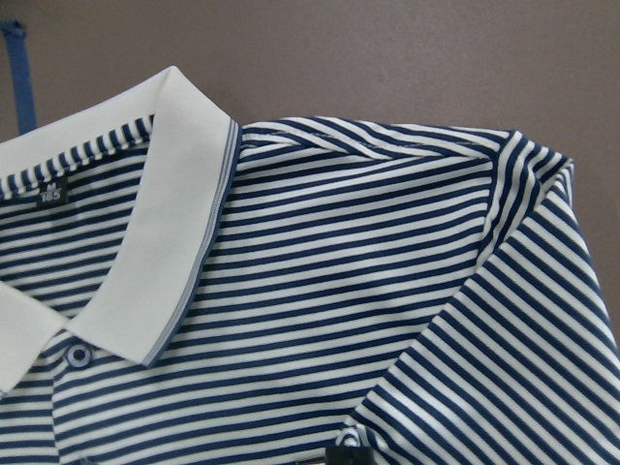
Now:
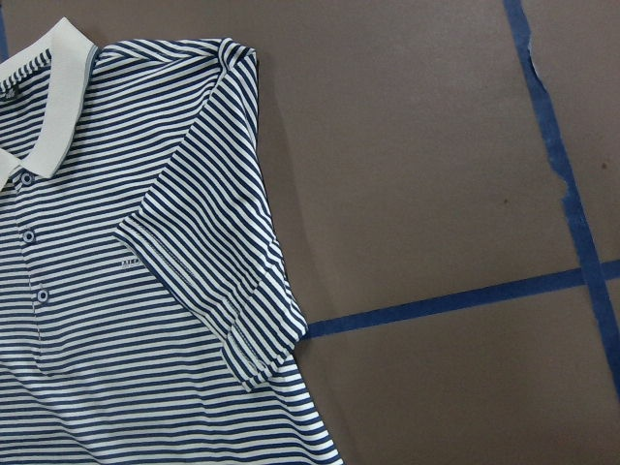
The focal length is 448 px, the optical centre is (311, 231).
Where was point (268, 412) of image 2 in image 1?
out of view
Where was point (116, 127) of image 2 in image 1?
[283, 265]
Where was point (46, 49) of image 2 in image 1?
[137, 120]
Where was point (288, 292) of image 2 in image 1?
out of view
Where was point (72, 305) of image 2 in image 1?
out of view
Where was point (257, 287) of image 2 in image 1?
out of view
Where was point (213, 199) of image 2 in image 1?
[515, 421]
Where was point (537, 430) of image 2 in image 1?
out of view
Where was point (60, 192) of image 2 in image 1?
[154, 382]
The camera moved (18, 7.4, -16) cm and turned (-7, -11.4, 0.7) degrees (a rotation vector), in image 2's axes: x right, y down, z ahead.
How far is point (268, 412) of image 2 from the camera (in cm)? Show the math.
Match in image 1: out of view, so can't triangulate
Depth by eye ≈ 30.4 cm
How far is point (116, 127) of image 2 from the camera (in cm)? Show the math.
Match in image 1: (283, 265)
Lens distortion: small
With the camera's turn undone = (283, 265) rotated by (7, 11.4, -0.7) degrees = (373, 210)
Disparity in x = 373 − 116 = 257 px
Pixels from centre = 373 − 311 = 62 px
Depth = (focal length × move right − pixels from centre × move ahead) ÷ disparity = (448 × 18 − 62 × (-16)) ÷ 257 = (8064 − (-992)) ÷ 257 = 9056 ÷ 257 = 35.2 cm
